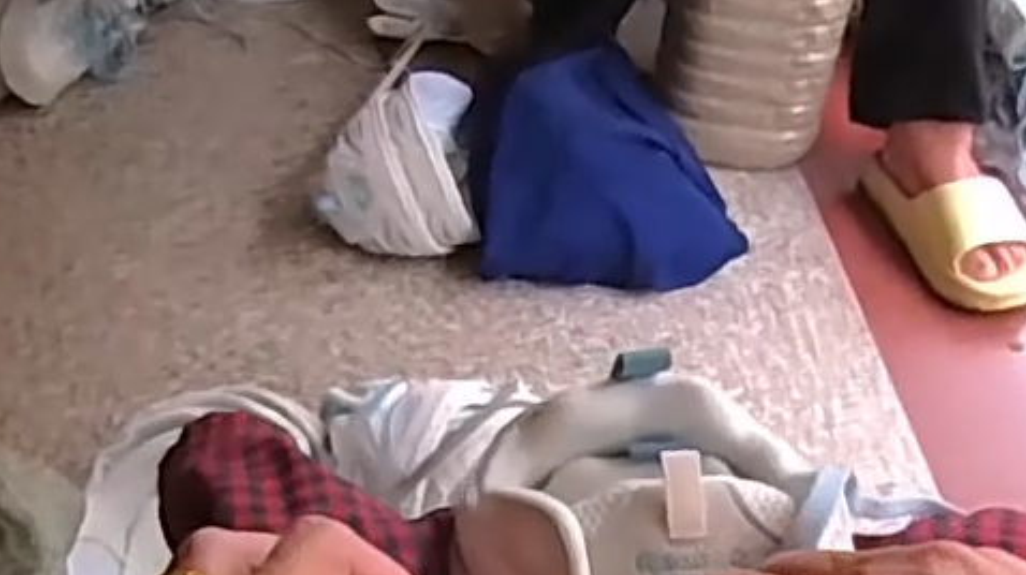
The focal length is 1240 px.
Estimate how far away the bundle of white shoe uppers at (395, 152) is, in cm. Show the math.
Edges: (408, 72), (408, 257)
Physical size ≈ 18.5 cm
Apparent size = 257 − 72 = 185 px
Depth = focal length × physical size ÷ apparent size = 1240 × 18.5 ÷ 185 = 124.0 cm
